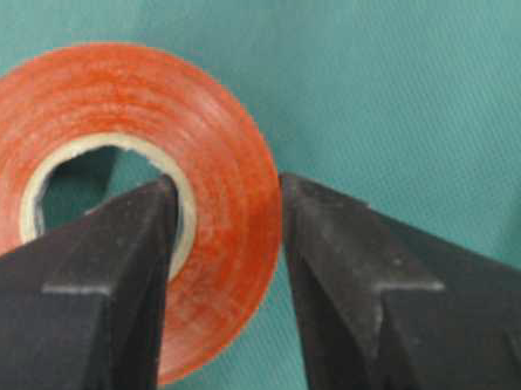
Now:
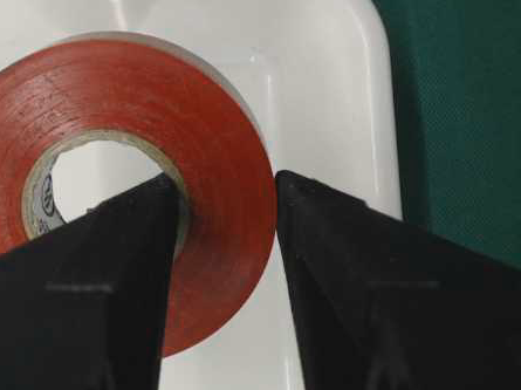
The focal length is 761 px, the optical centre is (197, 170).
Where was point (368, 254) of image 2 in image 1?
on the gripper
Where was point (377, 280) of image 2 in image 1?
on the gripper
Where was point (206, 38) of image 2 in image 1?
out of view
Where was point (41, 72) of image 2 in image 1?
moved
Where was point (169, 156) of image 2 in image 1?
moved
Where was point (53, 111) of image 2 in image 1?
moved
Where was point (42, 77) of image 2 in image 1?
moved
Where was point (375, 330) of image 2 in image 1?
on the gripper
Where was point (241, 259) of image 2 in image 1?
moved
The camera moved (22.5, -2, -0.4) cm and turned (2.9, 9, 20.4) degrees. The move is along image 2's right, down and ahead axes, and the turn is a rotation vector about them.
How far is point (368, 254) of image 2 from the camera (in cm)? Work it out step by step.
Same point in image 1: it moves with the camera, so can't triangulate
Depth ≈ 10.1 cm
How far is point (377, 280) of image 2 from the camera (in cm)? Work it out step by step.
Same point in image 1: it moves with the camera, so can't triangulate
Depth ≈ 9.2 cm
